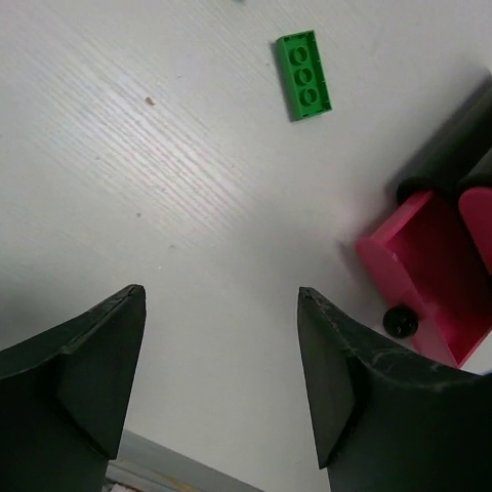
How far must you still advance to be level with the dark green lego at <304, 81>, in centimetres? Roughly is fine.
23

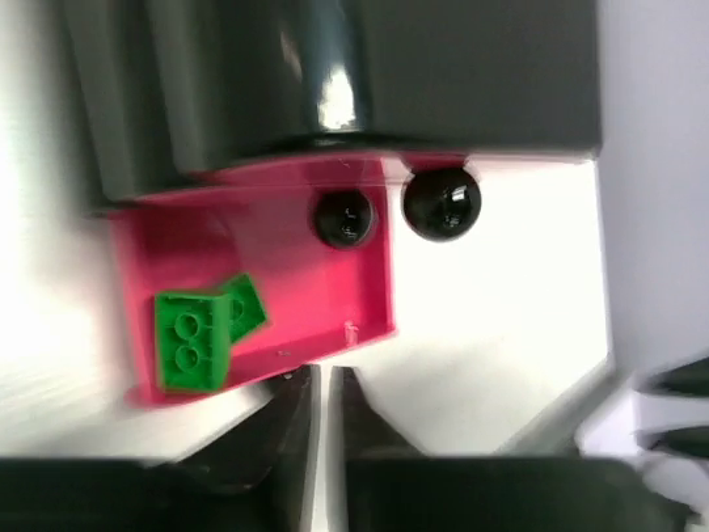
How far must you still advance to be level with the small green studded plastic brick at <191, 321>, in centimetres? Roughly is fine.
8

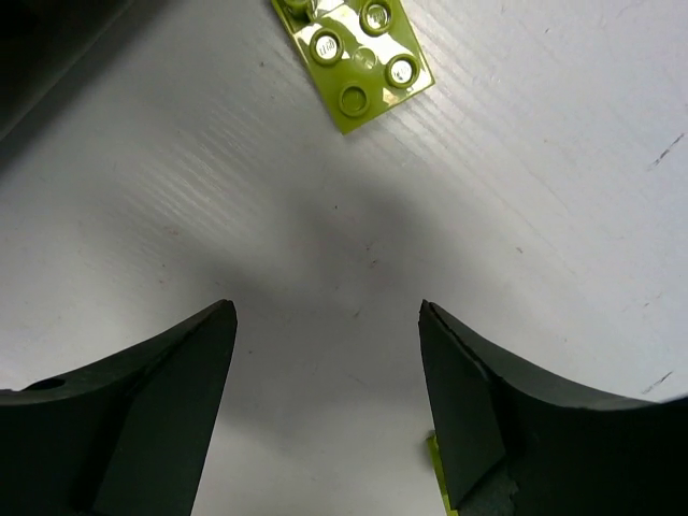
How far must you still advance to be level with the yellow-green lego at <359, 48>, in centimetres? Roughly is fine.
6

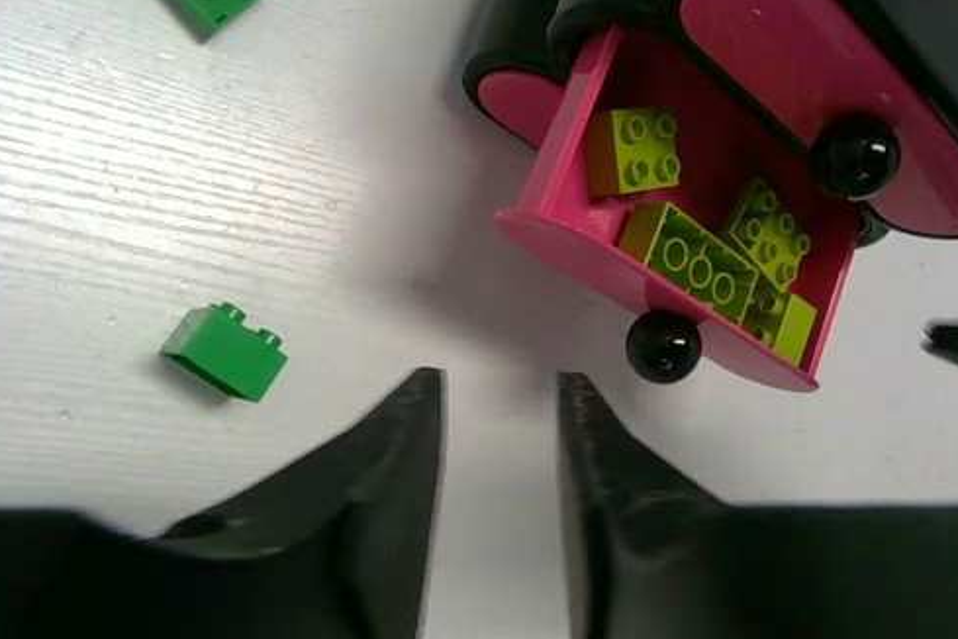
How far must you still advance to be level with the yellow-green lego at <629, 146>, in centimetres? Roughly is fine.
15

